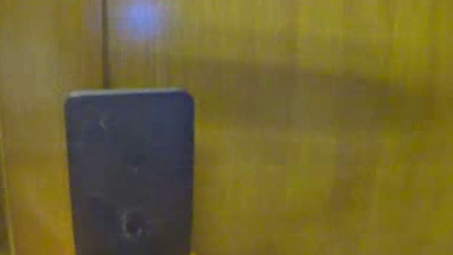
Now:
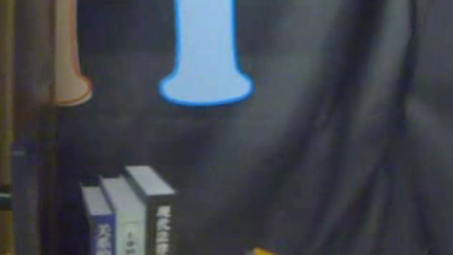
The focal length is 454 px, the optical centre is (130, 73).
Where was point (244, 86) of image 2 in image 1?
out of view
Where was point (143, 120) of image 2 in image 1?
hidden
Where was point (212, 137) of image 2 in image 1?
out of view
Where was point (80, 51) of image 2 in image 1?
out of view
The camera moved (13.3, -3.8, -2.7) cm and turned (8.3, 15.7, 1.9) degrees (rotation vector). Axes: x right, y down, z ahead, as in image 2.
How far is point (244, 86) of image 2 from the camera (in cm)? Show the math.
Same point in image 1: out of view, so can't triangulate
Depth by eye ≈ 62.1 cm
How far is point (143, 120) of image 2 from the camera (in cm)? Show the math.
Same point in image 1: hidden, so can't triangulate
Depth by eye ≈ 57.5 cm
